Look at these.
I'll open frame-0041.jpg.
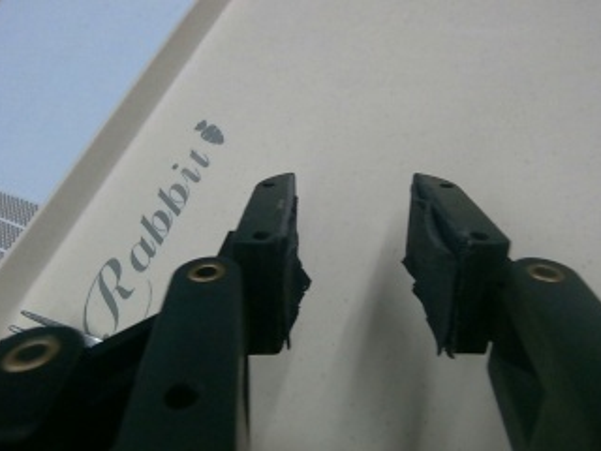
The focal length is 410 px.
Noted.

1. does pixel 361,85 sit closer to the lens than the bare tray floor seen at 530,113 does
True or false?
false
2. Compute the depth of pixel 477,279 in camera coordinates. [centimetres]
7.6
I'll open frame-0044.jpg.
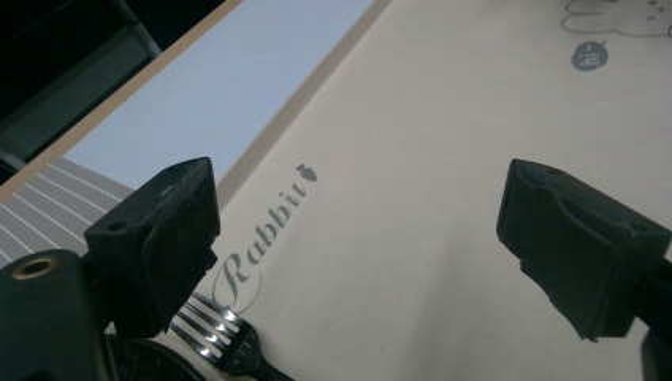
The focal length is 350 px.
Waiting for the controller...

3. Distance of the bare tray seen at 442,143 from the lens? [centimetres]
20.5
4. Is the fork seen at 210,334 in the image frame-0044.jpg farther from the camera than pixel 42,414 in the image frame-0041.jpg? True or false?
true
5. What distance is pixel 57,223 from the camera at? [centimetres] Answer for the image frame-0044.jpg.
27.4
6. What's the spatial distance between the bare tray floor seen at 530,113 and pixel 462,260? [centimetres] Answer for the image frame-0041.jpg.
9.1
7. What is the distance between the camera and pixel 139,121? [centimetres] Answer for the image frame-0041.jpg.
20.1
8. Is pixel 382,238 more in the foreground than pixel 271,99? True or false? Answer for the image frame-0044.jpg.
true
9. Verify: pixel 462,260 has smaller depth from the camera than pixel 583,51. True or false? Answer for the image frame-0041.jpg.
true
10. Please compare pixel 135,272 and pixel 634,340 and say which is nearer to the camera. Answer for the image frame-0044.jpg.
pixel 135,272
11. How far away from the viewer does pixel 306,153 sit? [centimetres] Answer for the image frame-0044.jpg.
23.5
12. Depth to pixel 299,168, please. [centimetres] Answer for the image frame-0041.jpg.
15.9
